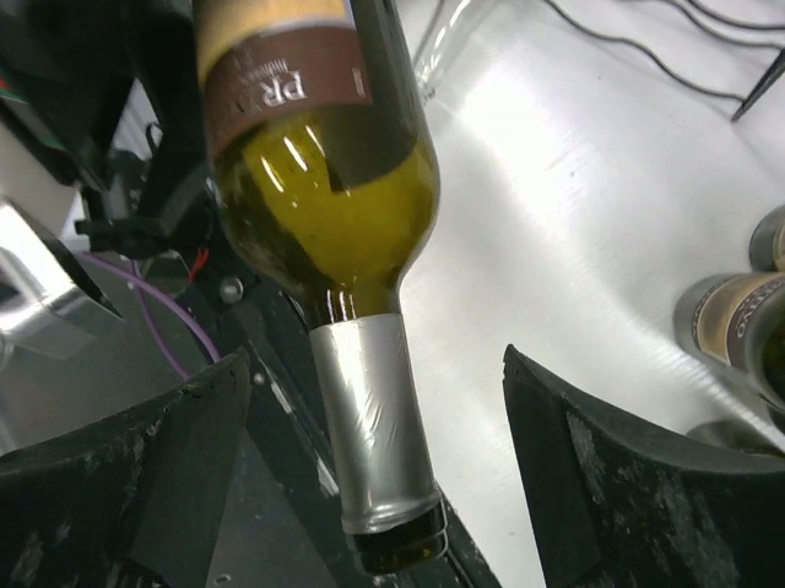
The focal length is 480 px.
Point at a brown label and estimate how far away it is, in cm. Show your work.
Pixel: (276, 74)
Endpoints: (205, 105), (361, 52)
Apparent size = sqrt((361 - 205)**2 + (105 - 52)**2) = 165 px
Physical size ~ 4.8 cm
Depth = focal length * physical size / apparent size = 480 * 4.8 / 165 = 14.0 cm
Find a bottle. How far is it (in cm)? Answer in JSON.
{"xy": [320, 150], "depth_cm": 12.7}
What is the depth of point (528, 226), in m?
0.425
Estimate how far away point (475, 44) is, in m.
0.433
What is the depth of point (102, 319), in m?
0.154
